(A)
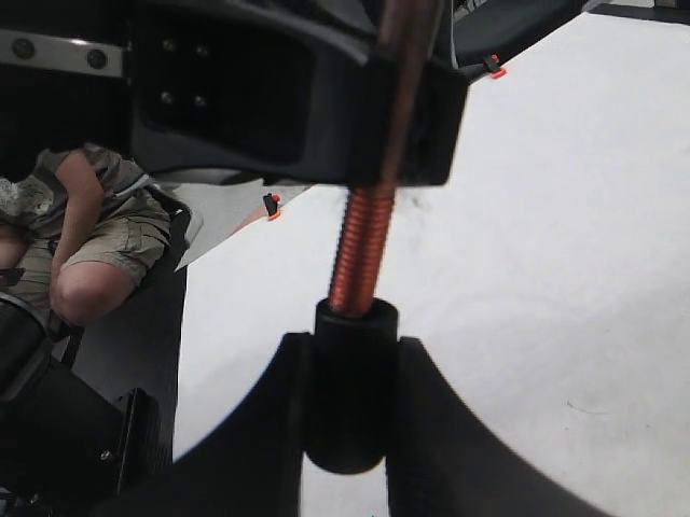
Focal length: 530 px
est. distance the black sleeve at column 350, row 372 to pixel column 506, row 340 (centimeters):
25.1
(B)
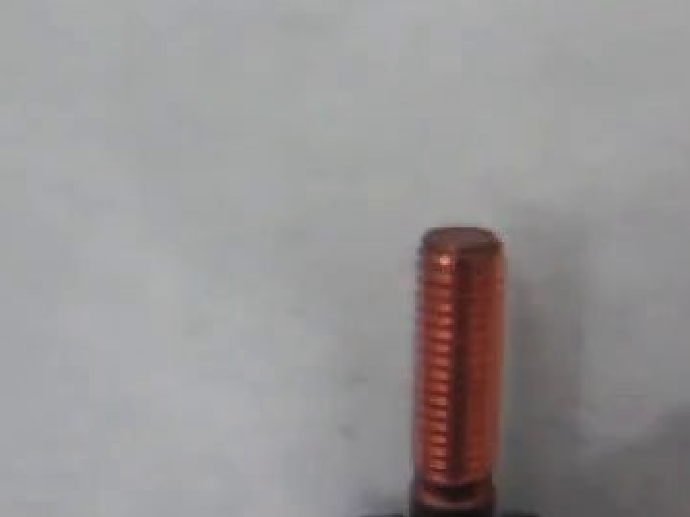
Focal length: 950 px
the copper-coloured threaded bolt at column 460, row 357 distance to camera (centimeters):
9.9
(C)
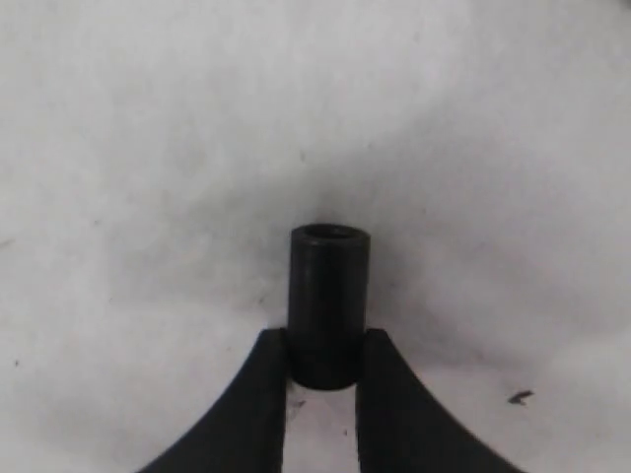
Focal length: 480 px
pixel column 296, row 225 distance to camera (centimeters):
11.6
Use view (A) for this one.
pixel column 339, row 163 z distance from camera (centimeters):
9.0
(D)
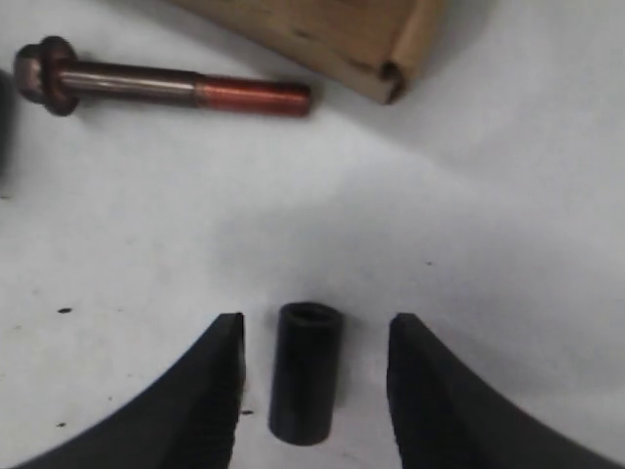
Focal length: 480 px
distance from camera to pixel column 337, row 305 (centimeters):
13.9
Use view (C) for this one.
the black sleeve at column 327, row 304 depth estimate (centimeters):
10.2
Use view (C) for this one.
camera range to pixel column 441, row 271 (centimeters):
12.2
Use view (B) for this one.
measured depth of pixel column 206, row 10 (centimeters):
11.4
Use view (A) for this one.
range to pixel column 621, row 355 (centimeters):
28.6
